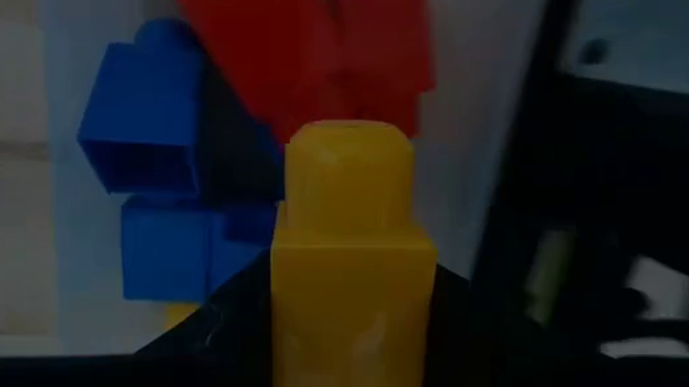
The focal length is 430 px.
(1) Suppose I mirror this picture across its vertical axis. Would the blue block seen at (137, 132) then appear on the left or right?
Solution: right
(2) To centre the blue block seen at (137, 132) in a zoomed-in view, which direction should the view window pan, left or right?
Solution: left
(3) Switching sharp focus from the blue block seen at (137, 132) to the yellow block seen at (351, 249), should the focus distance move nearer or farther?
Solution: nearer
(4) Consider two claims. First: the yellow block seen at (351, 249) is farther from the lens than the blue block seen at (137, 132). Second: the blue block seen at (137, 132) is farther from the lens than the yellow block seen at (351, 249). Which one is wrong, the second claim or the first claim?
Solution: the first claim
